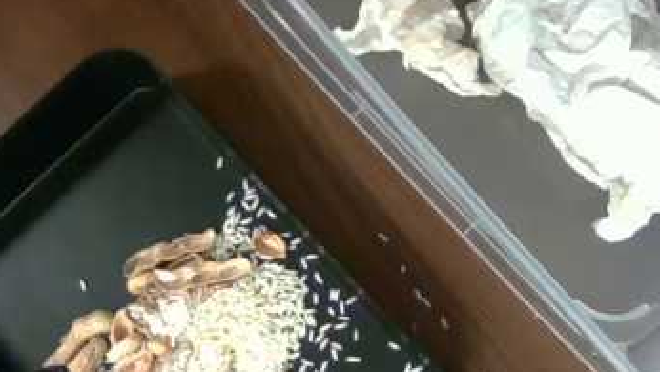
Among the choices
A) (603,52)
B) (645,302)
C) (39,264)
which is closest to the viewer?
(603,52)

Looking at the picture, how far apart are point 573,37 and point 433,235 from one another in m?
0.12

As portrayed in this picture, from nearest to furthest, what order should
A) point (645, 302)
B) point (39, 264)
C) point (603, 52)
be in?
point (603, 52) < point (645, 302) < point (39, 264)

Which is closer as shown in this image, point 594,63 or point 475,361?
point 594,63

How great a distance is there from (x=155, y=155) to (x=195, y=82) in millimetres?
45

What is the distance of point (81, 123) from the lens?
0.34m

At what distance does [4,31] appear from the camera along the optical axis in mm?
362

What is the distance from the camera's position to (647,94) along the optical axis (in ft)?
0.90

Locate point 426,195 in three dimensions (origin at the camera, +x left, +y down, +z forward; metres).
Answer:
(-0.052, 0.005, 0.326)

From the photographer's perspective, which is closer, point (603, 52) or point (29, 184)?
point (603, 52)

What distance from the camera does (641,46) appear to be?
0.27 metres

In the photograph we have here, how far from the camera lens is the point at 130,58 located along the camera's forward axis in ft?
1.05

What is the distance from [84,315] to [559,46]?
27.6 centimetres

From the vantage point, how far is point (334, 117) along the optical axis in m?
0.34

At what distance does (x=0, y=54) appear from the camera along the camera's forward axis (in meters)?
0.36

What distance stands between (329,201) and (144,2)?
6.02 inches

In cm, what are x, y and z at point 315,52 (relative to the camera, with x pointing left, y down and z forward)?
(0.7, -7.3, 33.9)

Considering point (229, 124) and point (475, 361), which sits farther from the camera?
point (229, 124)

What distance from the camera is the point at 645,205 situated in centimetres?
29.0

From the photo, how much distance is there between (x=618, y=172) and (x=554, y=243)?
50 mm

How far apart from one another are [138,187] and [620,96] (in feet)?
0.82

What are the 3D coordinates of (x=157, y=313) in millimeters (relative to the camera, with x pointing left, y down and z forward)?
(87, 65, 327)

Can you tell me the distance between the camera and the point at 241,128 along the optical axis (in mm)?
342
